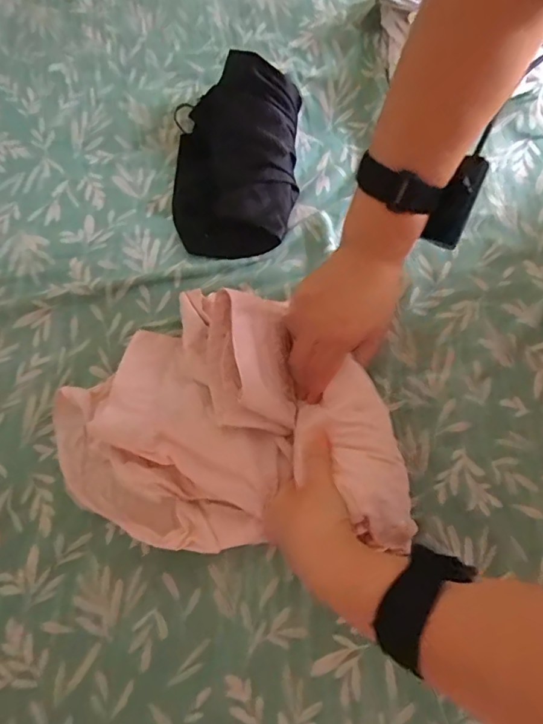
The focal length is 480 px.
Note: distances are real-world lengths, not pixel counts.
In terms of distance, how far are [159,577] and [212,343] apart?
0.20 metres

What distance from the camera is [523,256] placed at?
0.49 meters

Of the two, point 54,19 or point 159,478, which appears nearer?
point 159,478

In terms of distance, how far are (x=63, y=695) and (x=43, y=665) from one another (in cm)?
2.8

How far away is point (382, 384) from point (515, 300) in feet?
0.52

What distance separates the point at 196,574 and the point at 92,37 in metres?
0.67

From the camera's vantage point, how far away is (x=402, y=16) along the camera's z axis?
559 mm

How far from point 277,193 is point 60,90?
12.90 inches

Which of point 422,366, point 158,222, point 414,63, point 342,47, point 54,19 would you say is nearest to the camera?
point 414,63

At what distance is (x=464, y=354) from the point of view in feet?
1.49

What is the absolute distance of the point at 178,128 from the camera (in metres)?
0.57

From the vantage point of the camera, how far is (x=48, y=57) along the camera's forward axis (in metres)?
0.60

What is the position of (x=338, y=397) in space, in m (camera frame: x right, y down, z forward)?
(0.055, 0.029, 0.396)

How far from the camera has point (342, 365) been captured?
397 millimetres

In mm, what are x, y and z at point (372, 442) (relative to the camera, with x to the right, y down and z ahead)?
(81, 65, 387)

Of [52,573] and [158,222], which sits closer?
[52,573]

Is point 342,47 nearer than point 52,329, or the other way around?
point 52,329

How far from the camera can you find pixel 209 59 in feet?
2.02

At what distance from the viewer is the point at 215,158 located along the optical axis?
1.690ft

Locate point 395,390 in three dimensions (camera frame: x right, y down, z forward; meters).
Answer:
(0.115, 0.026, 0.449)

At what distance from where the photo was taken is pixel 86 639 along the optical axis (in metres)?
0.39

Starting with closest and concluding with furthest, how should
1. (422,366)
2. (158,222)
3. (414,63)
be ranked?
(414,63)
(422,366)
(158,222)
